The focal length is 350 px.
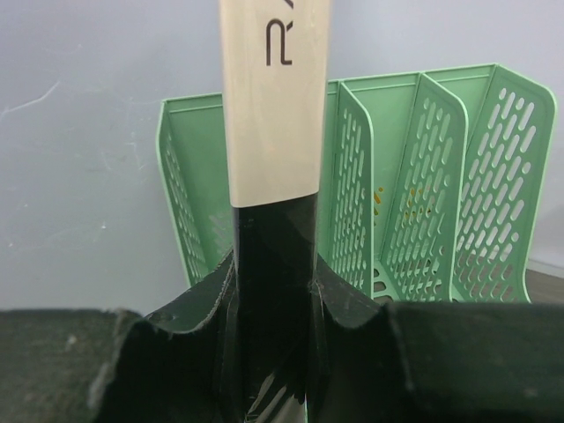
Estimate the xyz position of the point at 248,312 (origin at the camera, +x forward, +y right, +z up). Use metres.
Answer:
(0.090, -0.009, -0.026)

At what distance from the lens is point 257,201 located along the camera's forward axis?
0.08 metres

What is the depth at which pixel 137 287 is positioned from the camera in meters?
0.41

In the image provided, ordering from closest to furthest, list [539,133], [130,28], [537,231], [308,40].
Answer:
[308,40]
[539,133]
[130,28]
[537,231]

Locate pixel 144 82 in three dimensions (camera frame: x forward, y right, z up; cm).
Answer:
(34.9, -14.1, 13.3)

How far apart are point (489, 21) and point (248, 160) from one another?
0.42 metres

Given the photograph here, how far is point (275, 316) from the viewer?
0.304ft

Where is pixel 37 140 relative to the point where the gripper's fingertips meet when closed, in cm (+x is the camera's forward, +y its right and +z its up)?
(12.3, -19.2, 7.6)

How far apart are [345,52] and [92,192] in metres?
0.34

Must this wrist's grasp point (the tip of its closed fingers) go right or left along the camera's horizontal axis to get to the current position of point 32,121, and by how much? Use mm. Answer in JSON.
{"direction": "left", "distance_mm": 191}

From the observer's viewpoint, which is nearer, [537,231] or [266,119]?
[266,119]

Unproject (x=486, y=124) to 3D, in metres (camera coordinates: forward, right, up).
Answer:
(0.349, 0.207, 0.090)

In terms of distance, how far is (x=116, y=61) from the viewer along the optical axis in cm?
31.5

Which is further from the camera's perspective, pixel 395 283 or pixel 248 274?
pixel 395 283

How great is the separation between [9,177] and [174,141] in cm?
12.7

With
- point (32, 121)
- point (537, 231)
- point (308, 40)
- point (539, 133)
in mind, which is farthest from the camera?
point (537, 231)

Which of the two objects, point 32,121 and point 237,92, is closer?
point 237,92

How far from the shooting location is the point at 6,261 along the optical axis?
275mm

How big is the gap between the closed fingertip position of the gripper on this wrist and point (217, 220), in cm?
24.6

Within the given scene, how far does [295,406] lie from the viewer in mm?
104

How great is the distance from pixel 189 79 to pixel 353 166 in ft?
0.75

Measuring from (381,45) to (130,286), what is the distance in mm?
420

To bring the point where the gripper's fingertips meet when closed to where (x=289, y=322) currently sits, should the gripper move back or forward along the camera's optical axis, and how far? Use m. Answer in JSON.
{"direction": "back", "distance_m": 0.055}

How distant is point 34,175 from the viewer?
0.28 m

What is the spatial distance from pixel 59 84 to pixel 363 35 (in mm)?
339

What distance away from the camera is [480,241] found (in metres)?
0.39

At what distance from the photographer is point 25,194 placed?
275mm
